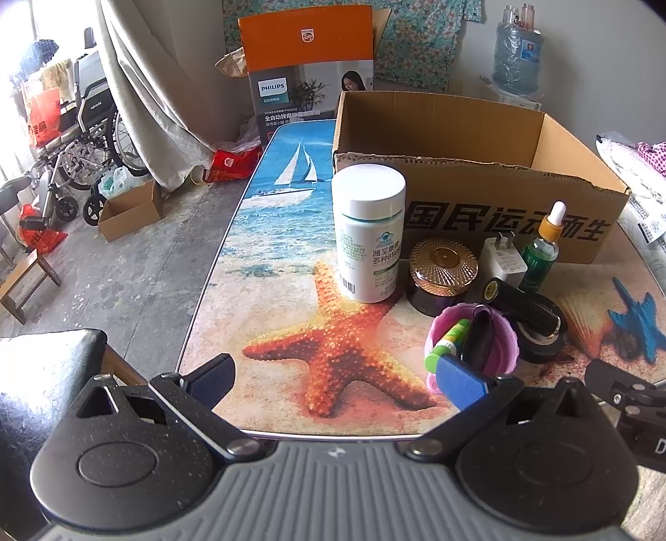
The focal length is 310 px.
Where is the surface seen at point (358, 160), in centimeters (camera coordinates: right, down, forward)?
(1.8, -9.7, 22.8)

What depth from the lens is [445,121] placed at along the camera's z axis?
39.0 cm

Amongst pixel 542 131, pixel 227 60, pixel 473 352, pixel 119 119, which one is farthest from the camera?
pixel 119 119

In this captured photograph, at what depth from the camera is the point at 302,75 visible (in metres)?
0.92

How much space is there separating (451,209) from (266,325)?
194mm

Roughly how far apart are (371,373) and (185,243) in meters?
1.10

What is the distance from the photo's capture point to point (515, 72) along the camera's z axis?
1.12 m

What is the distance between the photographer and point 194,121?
113.0 centimetres

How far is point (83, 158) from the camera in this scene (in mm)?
1140

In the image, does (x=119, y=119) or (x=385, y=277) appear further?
(x=119, y=119)

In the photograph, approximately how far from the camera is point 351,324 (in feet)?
0.87

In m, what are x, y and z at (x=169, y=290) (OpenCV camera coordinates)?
(-0.573, 0.019, 0.968)

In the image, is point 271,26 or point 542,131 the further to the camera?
point 271,26

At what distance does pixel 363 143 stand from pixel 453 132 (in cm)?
14.0

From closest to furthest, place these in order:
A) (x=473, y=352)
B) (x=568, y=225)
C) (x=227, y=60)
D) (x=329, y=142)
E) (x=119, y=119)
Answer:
1. (x=473, y=352)
2. (x=568, y=225)
3. (x=329, y=142)
4. (x=227, y=60)
5. (x=119, y=119)

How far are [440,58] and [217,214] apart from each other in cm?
145.3

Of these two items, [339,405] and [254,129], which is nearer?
[339,405]

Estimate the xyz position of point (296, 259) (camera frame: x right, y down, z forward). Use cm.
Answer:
(-4.1, -2.7, 32.4)

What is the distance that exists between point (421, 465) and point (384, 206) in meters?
0.17

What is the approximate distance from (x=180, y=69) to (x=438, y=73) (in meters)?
1.35

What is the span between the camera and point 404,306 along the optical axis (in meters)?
0.28

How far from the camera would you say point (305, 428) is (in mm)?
209

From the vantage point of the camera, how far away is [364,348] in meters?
0.25
